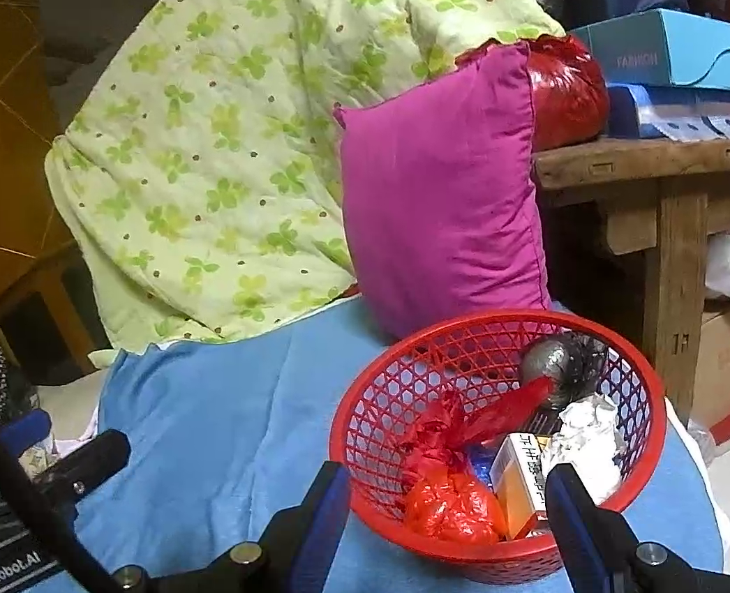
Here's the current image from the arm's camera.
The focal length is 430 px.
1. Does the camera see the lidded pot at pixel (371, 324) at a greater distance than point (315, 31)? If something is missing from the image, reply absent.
absent
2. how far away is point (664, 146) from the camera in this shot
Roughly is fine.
It's roughly 41 cm from the lens.
